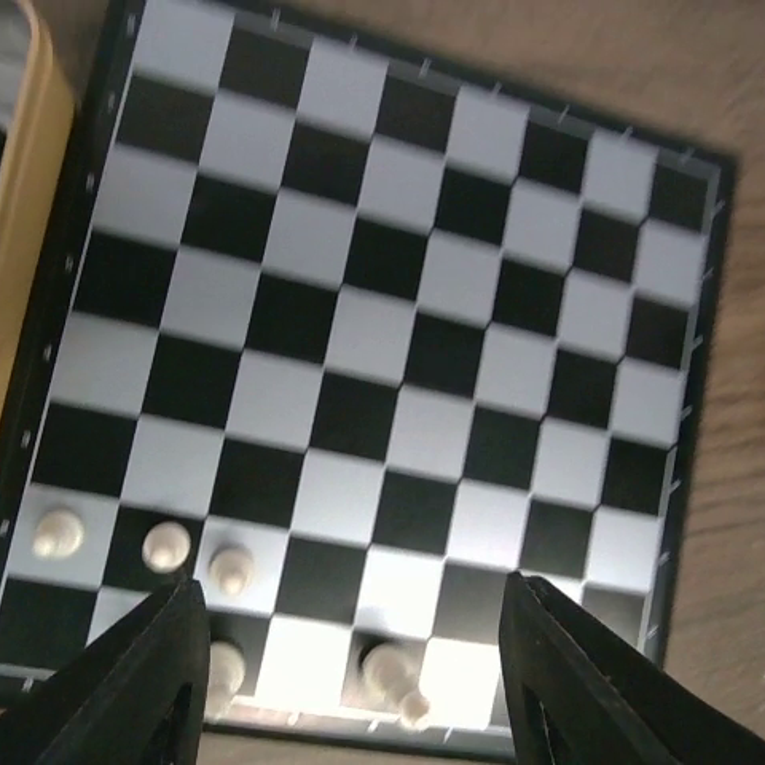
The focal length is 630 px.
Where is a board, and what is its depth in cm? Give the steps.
Pixel: (372, 309)
Opposite edges: (284, 733), (446, 62)
Size in the image = √((446 − 284)² + (733 − 62)²) = 690 px
True size ≈ 27.6 cm
Distance from the camera = focal length × true size ÷ size in the image = 630 × 27.6 ÷ 690 = 25.2 cm
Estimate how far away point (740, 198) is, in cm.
30.5
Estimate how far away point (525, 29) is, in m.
0.29
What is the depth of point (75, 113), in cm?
23.1
